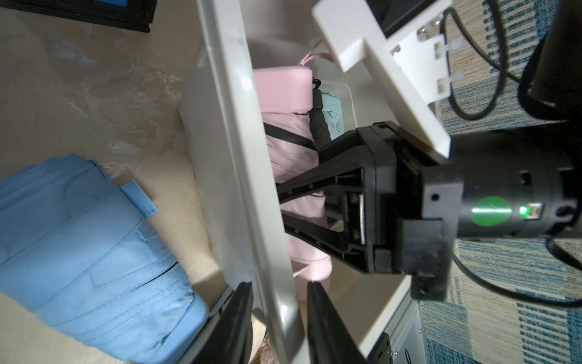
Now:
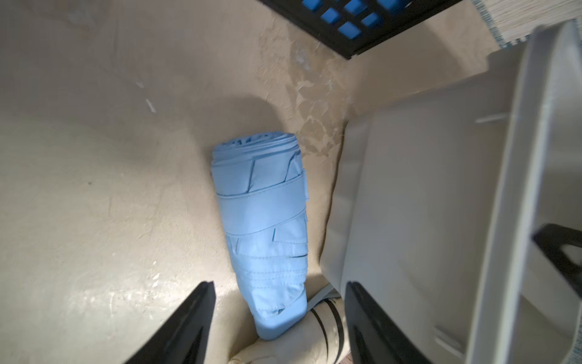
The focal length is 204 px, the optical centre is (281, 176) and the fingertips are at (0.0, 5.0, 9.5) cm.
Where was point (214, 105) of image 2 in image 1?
out of view
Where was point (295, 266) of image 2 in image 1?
[154, 291]
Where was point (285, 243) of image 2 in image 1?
[120, 278]
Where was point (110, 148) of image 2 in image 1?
out of view
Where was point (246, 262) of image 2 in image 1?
[69, 328]
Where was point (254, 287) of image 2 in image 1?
[104, 342]
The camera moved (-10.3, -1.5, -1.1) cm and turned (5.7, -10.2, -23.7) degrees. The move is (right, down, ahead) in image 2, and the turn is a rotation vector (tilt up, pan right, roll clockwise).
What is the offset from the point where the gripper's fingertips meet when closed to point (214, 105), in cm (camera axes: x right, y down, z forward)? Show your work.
In image 1: out of view, so can't triangulate
Depth ~ 15.9 cm
Right of the camera ~ -5.2 cm
Down from the camera ~ -5.2 cm
From the fingertips = (right, down, depth) - fingertips = (-5.2, -5.2, 15.9) - (0.0, 5.0, 9.5) = (-5.2, -10.2, 6.4) cm
Between the fingers? no
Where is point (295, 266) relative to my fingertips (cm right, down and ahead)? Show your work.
In image 1: (154, 291)
Lens distortion: small
With the camera's turn undone = (154, 291) rotated by (-5.7, 10.2, 23.7) degrees = (159, 253)
Disparity in x = 159 - 295 = -136 px
Pixels from centre = 159 - 281 = -122 px
Depth = (focal length * move right - pixels from centre * move ahead) / disparity = (204 * (-10.3) - (-122) * (-1.1)) / (-136) = (-2101.2 - 134.2) / (-136) = -2235.4 / (-136) = 16.4 cm
Right of the camera ~ 1.1 cm
Down from the camera ~ 6.8 cm
From the fingertips = (right, down, depth) - fingertips = (1.1, 6.8, 16.4) - (0.0, 5.0, 9.5) = (1.1, 1.8, 6.9) cm
Between the fingers? no
